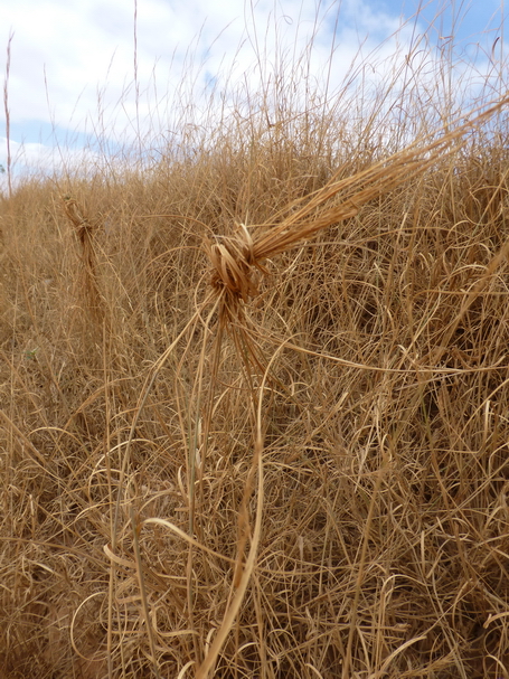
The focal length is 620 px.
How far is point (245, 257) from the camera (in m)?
0.73
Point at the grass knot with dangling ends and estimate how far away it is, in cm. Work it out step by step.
Pixel: (234, 265)
Endpoints: (238, 225), (243, 301)
Apparent span = √((243 - 238)² + (301 - 225)²) = 76 px
True span ≈ 9.0 cm
Distance from the camera = focal length × true span / apparent span = 620 × 9.0 / 76 = 73.4 cm
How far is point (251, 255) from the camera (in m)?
0.73
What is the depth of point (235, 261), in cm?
73.2
